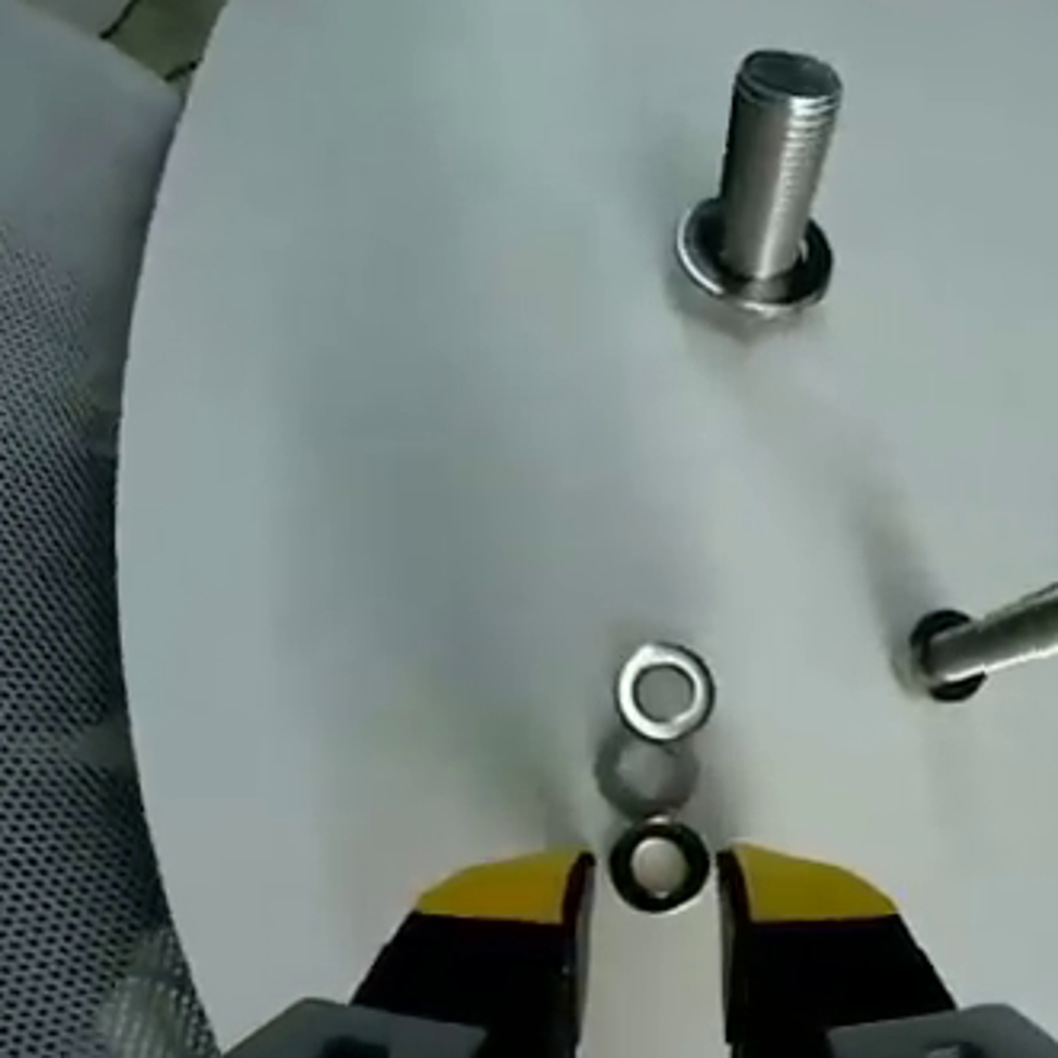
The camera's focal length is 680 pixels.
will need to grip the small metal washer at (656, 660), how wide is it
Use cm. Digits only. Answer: 1.9
